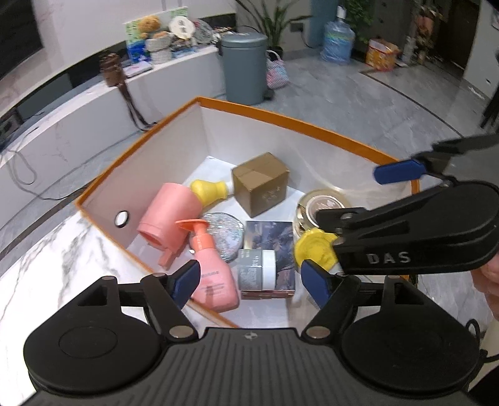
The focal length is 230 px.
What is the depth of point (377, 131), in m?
1.100
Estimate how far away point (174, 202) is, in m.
0.251
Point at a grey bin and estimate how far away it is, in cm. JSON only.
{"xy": [246, 67], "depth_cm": 103.0}
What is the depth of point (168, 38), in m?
0.929
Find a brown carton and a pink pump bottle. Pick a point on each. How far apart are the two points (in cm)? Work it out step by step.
Brown carton: at (260, 183), depth: about 26.4 cm
Pink pump bottle: at (212, 275), depth: about 20.2 cm
Gap across the image: about 9.9 cm
Depth gap = 26.4 - 20.2 = 6.2 cm
Total distance = sqrt(gap across the image^2 + depth gap^2) = sqrt(9.9^2 + 6.2^2) = 11.7 cm
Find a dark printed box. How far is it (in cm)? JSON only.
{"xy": [271, 237], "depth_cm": 25.5}
